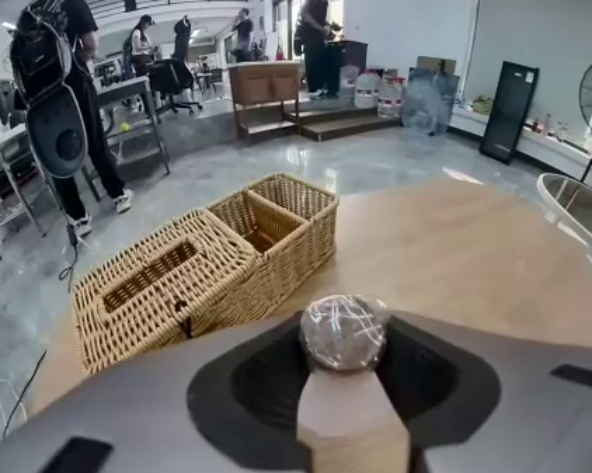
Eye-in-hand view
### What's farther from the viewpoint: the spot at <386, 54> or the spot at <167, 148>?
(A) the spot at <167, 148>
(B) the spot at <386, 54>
B

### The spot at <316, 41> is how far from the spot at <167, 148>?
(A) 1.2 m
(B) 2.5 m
B

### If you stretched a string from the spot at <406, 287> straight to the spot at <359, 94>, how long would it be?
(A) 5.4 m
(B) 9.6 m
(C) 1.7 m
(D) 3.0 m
D

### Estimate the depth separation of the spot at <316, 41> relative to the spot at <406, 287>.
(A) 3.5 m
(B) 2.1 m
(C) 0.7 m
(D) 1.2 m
B

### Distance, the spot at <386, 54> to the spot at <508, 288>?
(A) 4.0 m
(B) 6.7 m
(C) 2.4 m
A

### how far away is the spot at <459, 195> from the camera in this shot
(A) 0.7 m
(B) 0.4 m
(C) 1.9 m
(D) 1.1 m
B

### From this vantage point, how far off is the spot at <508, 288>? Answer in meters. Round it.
0.2 m.

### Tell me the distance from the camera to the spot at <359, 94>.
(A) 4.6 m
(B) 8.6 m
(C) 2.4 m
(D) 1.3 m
C

